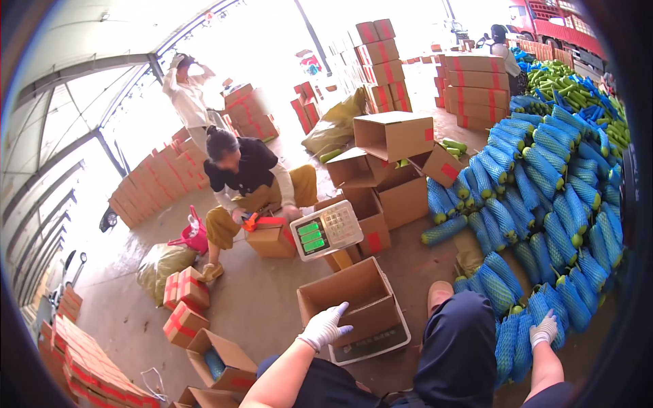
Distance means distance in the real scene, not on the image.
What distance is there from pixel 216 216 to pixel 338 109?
1.422 meters

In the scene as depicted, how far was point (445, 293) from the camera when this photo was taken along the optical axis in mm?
609

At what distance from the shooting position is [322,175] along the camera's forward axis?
166.8 centimetres

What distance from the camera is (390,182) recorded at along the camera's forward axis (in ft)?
2.986

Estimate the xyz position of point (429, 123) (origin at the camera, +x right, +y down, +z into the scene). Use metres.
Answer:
(0.440, -0.290, 0.702)

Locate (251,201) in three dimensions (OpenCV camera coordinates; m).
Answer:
(-0.407, 0.027, 1.248)

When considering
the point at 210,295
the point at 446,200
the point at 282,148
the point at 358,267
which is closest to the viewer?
the point at 358,267

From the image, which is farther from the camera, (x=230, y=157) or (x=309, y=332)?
(x=230, y=157)

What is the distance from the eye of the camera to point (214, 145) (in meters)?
0.858

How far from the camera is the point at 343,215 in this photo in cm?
71.4

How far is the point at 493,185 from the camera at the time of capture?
2.333ft

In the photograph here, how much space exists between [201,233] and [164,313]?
26.74 inches

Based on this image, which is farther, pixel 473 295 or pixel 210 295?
pixel 210 295

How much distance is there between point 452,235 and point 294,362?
2.670 ft

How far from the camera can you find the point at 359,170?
1194mm

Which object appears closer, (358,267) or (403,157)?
(358,267)

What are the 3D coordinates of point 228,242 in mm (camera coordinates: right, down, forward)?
(-585, 292, 1263)

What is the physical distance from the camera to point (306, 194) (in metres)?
1.173

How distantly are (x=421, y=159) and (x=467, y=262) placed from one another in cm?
52.1

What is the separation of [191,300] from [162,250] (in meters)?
0.818

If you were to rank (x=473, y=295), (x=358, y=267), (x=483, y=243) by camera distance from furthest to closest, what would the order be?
(x=483, y=243)
(x=358, y=267)
(x=473, y=295)

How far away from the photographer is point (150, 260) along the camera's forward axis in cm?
132.7

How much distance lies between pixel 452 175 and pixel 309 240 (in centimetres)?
72.0
